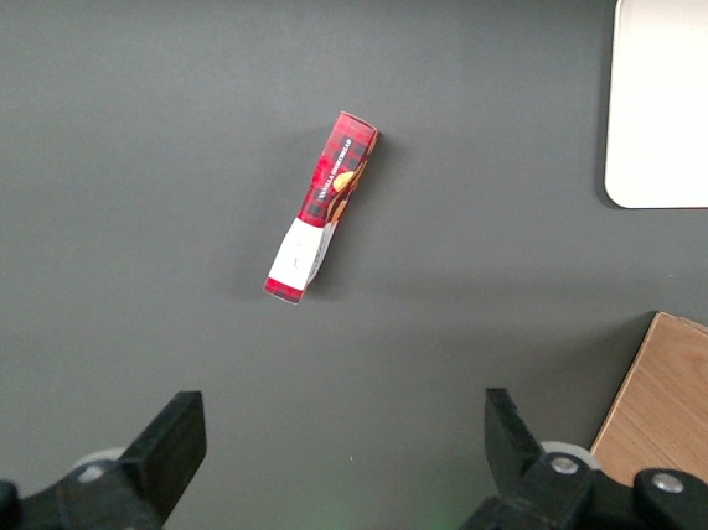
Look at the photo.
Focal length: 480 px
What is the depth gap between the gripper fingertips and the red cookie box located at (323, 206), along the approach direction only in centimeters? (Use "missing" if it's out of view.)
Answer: 34.9 centimeters
